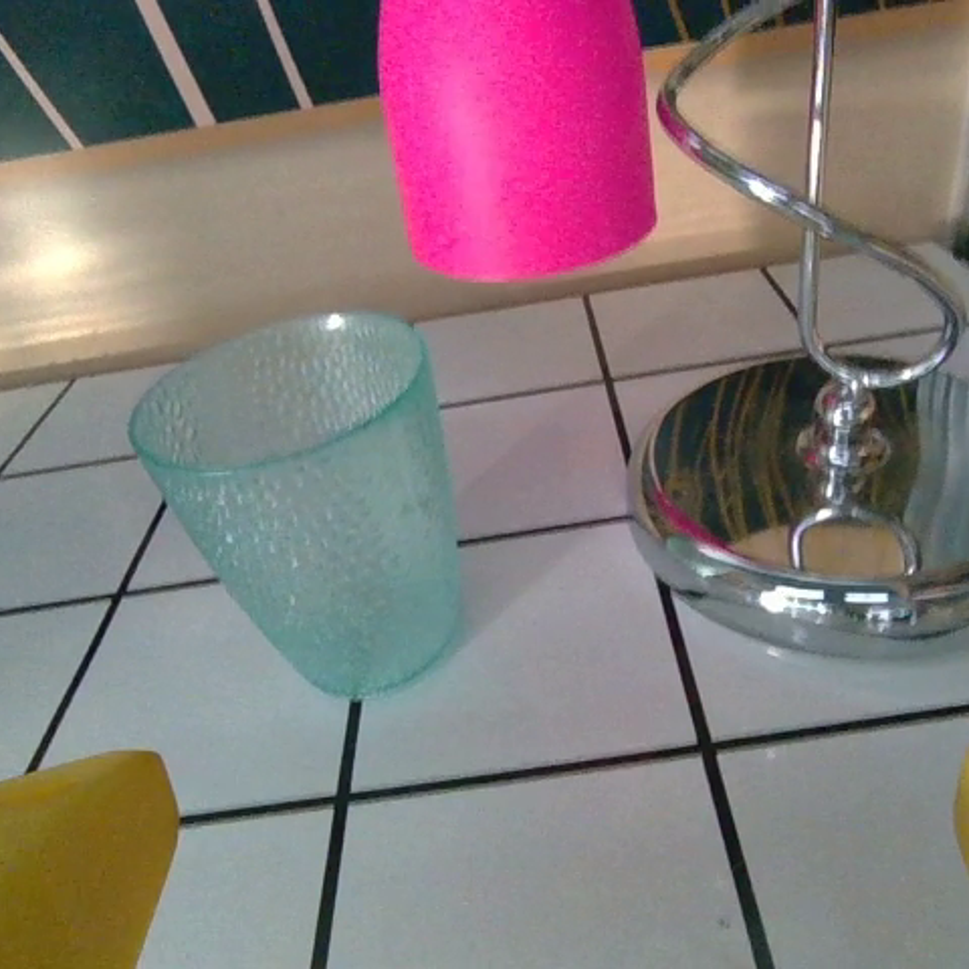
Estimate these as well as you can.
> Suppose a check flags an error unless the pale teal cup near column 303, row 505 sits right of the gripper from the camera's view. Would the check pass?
No
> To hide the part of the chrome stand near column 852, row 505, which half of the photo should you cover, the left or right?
Right
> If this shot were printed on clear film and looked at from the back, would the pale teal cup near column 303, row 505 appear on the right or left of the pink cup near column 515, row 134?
Right
